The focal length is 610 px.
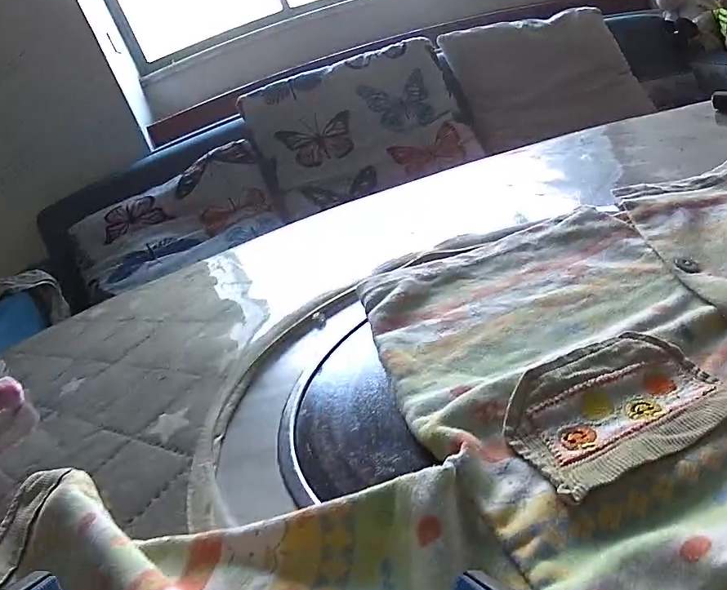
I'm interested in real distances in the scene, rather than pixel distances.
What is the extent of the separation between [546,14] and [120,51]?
5.321ft

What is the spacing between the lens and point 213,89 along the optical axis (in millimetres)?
2382

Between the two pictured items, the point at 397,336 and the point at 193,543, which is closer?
the point at 193,543

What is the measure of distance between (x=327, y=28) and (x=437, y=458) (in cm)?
251.4

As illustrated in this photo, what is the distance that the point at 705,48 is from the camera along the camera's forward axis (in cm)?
177.4

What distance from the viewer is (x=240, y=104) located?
173.5 centimetres

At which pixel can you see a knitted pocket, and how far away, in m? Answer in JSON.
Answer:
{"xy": [622, 422], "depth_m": 0.192}

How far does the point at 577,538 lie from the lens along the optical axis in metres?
0.153

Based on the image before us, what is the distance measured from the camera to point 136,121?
6.007ft

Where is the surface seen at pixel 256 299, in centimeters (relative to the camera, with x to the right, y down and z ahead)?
(-7.3, 0.2, 41.0)

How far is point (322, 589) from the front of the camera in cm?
15.9

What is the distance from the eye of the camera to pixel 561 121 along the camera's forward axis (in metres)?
1.738

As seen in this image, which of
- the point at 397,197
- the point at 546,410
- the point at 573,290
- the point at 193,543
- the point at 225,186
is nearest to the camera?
the point at 193,543

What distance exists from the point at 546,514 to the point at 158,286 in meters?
0.440

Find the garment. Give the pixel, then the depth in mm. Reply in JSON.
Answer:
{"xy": [663, 381], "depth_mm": 206}

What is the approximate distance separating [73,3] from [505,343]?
1.965 m

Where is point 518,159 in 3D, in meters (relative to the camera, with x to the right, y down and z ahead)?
(0.144, -0.129, 0.541)

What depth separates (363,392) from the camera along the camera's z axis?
0.271m

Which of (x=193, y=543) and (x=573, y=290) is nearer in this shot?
(x=193, y=543)

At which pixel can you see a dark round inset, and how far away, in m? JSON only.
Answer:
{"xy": [345, 430], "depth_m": 0.248}
